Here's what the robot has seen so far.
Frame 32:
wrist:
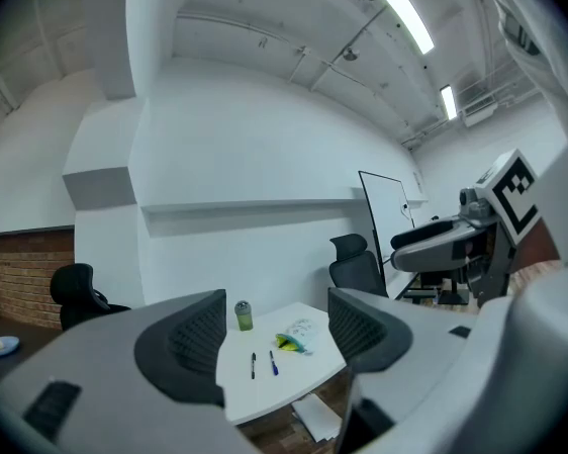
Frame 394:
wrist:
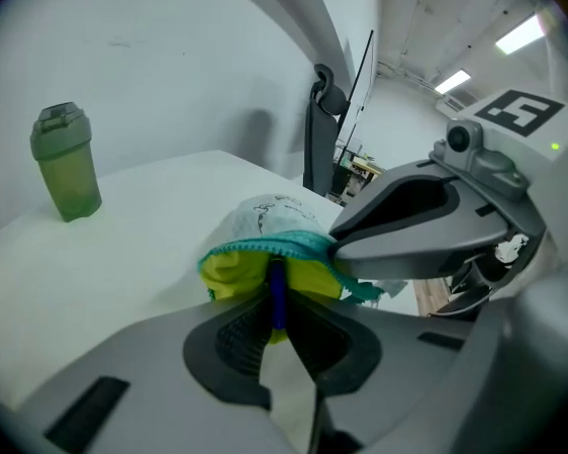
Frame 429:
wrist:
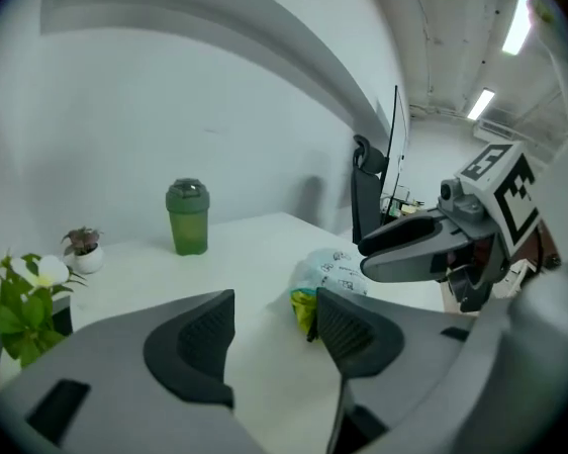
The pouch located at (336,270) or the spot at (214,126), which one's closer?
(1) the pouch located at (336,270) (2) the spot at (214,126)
(1) the pouch located at (336,270)

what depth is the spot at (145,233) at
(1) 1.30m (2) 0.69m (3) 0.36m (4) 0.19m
(3) 0.36m

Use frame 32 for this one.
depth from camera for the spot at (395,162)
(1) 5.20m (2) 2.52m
(2) 2.52m

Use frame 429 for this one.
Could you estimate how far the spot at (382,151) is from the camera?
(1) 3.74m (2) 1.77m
(2) 1.77m

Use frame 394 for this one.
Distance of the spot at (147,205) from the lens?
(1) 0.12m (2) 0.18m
(2) 0.18m

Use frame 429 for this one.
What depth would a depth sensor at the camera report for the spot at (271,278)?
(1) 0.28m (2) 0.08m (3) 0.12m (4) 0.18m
(1) 0.28m

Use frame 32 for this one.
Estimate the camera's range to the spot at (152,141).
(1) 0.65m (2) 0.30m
(1) 0.65m

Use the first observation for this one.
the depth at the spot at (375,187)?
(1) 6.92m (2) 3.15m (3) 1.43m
(3) 1.43m

